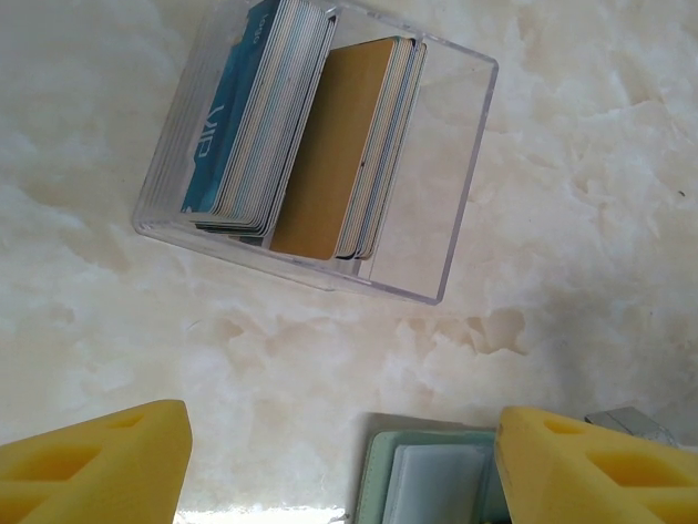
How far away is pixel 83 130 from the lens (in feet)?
0.590

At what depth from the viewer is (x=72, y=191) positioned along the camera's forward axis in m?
0.177

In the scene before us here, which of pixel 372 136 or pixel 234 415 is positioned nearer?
pixel 372 136

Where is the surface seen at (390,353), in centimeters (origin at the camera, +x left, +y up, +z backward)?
(-2.1, -4.7, -22.5)

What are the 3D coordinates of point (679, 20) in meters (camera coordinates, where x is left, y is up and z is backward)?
(-0.233, 0.170, -0.311)

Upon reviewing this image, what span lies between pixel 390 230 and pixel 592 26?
0.200 metres

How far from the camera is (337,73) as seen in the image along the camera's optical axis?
0.557 ft

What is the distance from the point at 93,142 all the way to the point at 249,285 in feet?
0.294

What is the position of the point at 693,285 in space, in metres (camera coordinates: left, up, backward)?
(-0.242, -0.016, -0.308)

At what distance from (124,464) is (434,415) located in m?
0.192

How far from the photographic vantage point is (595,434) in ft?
0.250

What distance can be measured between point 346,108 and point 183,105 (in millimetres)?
81

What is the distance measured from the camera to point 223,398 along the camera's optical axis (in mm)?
195

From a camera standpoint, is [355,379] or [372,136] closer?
[372,136]

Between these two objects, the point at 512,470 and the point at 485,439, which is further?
the point at 485,439

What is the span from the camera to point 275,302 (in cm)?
20.5

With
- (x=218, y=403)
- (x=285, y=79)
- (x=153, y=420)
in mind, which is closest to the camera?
(x=153, y=420)

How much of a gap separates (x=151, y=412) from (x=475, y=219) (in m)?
0.204

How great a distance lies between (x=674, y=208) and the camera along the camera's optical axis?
304mm

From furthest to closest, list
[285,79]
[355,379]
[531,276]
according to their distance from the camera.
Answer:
[531,276] → [355,379] → [285,79]

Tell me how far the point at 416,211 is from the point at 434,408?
4.17 inches

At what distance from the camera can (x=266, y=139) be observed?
0.489ft

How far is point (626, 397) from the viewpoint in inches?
11.11
